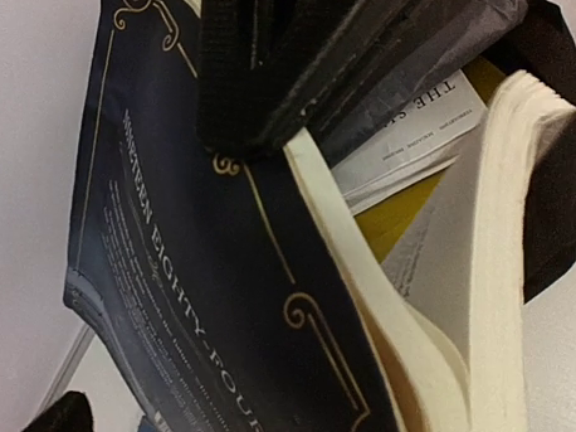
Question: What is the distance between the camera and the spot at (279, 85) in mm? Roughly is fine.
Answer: ~72 mm

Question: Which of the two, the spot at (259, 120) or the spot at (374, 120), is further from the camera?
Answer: The spot at (374, 120)

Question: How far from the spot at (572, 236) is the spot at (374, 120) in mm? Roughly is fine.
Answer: ~185 mm

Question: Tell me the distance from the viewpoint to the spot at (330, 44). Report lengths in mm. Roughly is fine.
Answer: ~69 mm

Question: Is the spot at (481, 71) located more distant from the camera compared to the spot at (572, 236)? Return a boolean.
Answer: True

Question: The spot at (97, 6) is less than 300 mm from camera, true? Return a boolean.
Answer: False

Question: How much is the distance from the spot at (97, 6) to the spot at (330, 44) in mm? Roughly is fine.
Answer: ~483 mm

